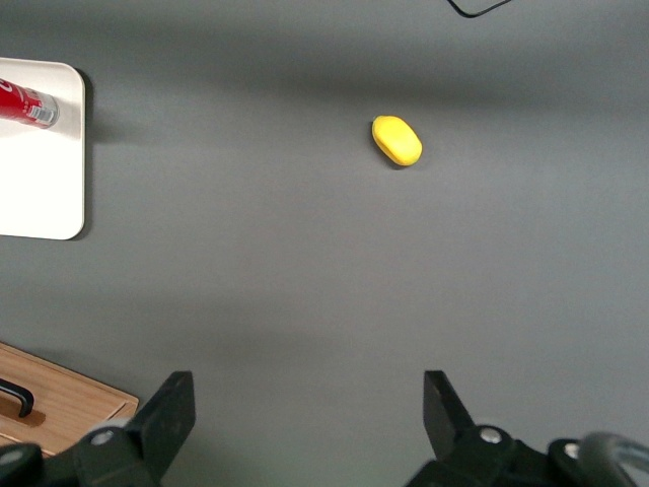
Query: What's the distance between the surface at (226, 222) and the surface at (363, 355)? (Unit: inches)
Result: Around 11.4 inches, point to point.
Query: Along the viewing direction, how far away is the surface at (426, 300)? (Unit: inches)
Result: The camera is 24.0 inches from the surface at (426, 300).
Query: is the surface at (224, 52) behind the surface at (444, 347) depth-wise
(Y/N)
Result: N
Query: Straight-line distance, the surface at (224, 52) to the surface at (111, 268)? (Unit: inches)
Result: Best guess: 13.6 inches.
